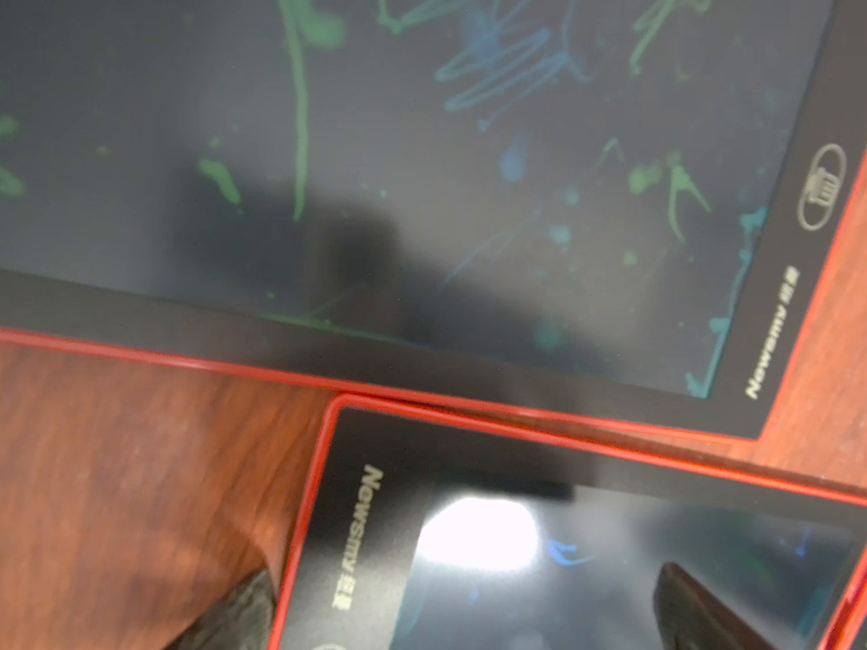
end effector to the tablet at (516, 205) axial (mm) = 28
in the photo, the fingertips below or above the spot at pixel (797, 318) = below
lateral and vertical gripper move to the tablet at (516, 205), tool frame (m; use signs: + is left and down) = (-0.011, -0.077)
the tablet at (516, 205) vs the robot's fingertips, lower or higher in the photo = higher
